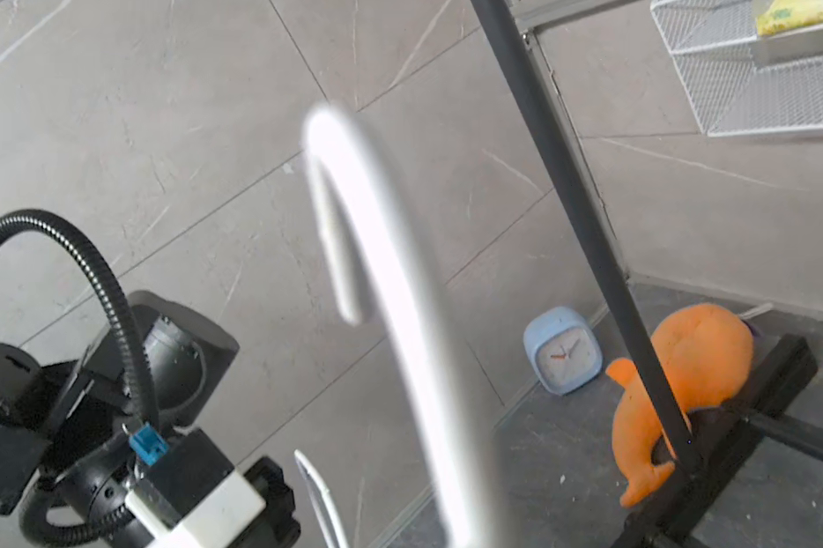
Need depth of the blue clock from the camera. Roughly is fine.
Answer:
Roughly 78 cm.
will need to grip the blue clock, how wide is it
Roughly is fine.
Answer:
Roughly 9 cm.
